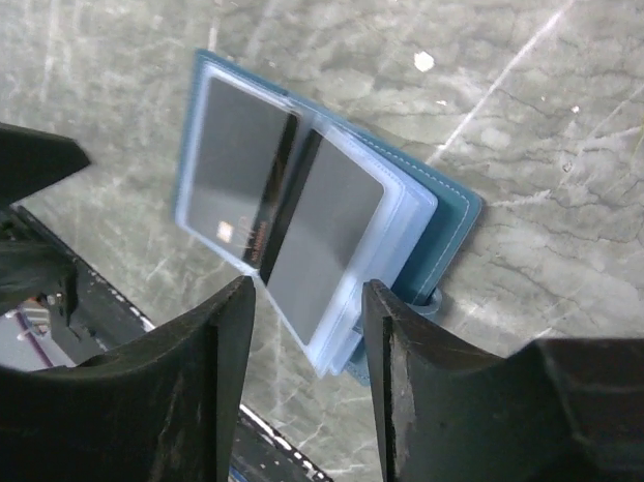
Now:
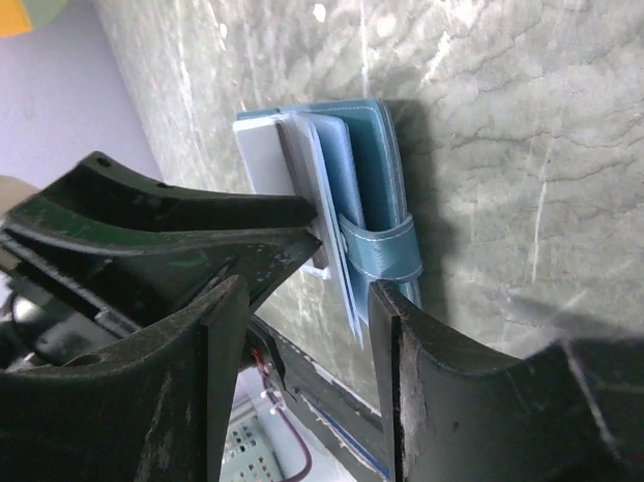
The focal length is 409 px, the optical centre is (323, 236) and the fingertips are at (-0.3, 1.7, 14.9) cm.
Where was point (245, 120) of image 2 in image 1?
[236, 76]
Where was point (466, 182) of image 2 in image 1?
[483, 290]
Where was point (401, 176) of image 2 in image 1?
[447, 266]
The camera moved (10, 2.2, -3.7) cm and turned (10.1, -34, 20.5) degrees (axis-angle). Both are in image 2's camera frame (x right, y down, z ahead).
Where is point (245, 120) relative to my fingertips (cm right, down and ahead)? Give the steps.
Same point in image 1: (236, 76)
Lens distortion: small
Without the rotation = (236, 76) rotated by (-10.1, 34, -20.5) degrees = (443, 148)
Disparity in x = 443 − 245 = 198 px
Pixels from centre = 443 − 323 = 120 px
Depth = (focal length × move right − pixels from centre × move ahead) / disparity = (409 × 10 − 120 × (-3.7)) / 198 = (4090 − (-444)) / 198 = 4534 / 198 = 22.9 cm
Right of the camera = (x − centre x) × depth / focal length = (245 − 323) × 22.9 / 409 = -4.4 cm
Down from the camera = (y − centre y) × depth / focal length = (120 − 236) × 22.9 / 409 = -6.5 cm
Offset = (right, down, depth) − fingertips = (-4.4, -6.5, 22.9) − (-0.3, 1.7, 14.9) = (-4.1, -8.2, 8.0) cm
Would closing now pinch that exact spot? no
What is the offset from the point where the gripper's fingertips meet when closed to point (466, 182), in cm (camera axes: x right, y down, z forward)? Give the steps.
Same point in image 1: (483, 290)
Lens distortion: small
Without the rotation = (483, 290) rotated by (-10.1, 34, -20.5) degrees = (966, 260)
Disparity in x = 966 − 466 = 500 px
Pixels from centre = 966 − 323 = 643 px
Depth = (focal length × move right − pixels from centre × move ahead) / disparity = (409 × 10 − 643 × (-3.7)) / 500 = (4090 − (-2379.1)) / 500 = 6469.1 / 500 = 12.9 cm
Right of the camera = (x − centre x) × depth / focal length = (466 − 323) × 12.9 / 409 = 4.5 cm
Down from the camera = (y − centre y) × depth / focal length = (182 − 236) × 12.9 / 409 = -1.7 cm
Offset = (right, down, depth) − fingertips = (4.5, -1.7, 12.9) − (-0.3, 1.7, 14.9) = (4.8, -3.4, -2.0) cm
Would closing now pinch that exact spot? no
